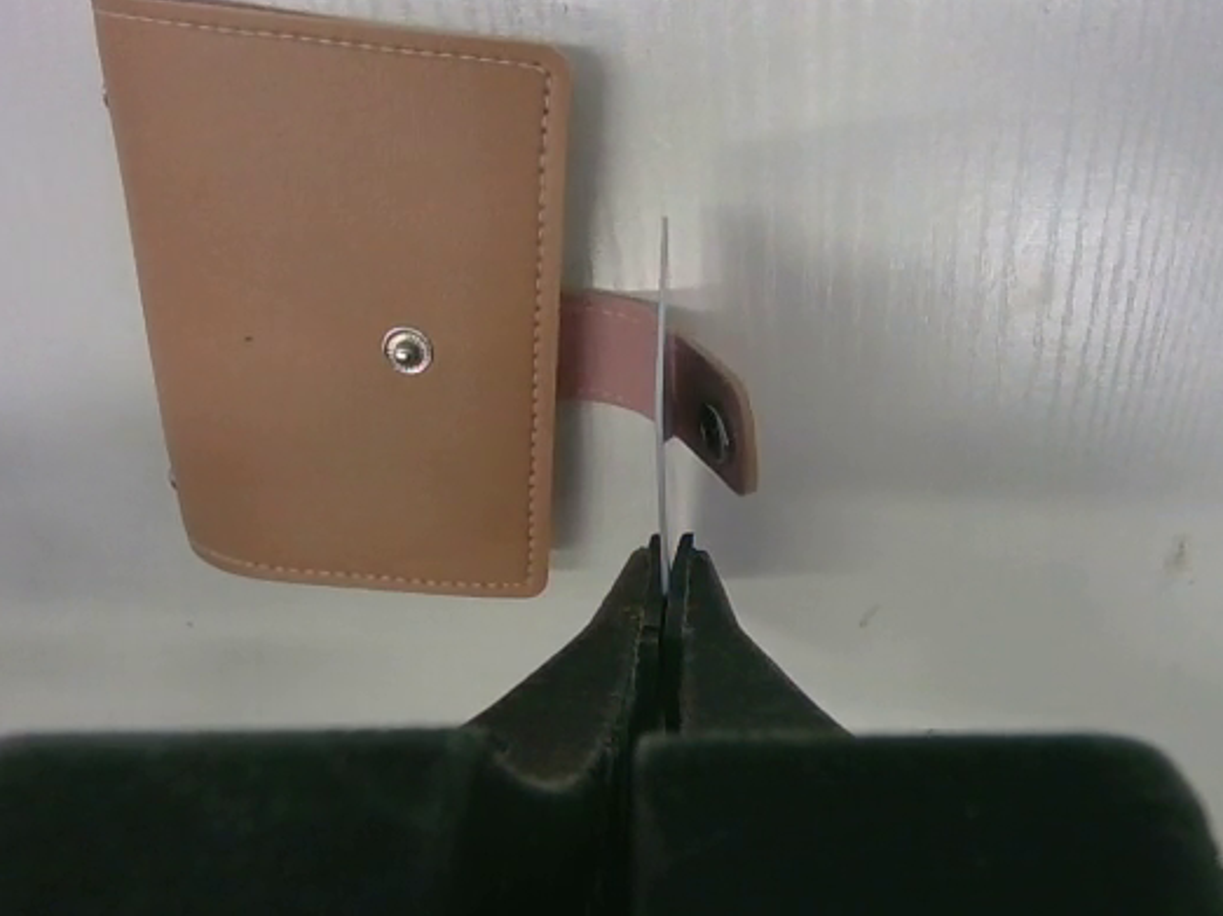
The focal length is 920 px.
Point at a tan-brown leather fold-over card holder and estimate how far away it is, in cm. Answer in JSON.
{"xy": [343, 183], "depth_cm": 14.8}
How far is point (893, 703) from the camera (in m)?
0.204
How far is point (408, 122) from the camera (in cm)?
14.4
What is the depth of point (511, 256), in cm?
15.3
